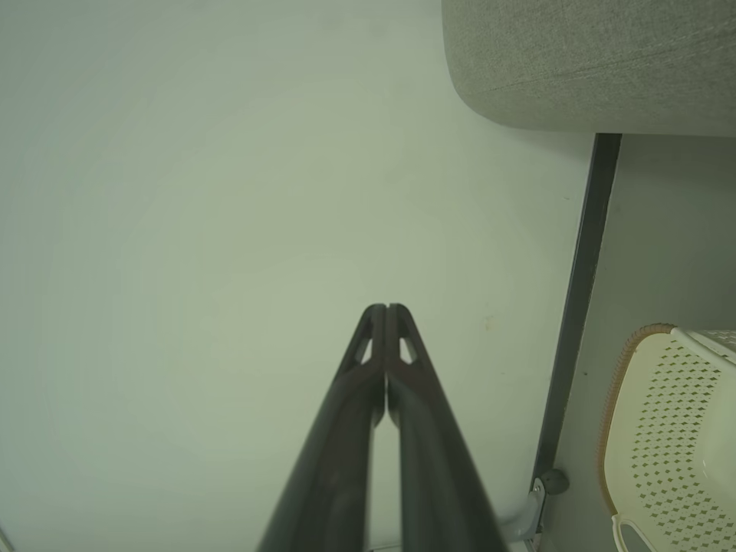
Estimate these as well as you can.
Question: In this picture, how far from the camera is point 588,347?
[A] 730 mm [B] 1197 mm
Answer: A

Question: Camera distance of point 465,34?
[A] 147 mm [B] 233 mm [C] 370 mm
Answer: C

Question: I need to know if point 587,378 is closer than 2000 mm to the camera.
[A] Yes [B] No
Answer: A

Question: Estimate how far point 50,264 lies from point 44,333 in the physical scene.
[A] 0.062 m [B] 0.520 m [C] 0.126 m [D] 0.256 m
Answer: C

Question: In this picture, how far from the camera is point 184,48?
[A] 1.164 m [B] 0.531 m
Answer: B

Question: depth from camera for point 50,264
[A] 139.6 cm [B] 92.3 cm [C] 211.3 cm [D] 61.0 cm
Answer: D

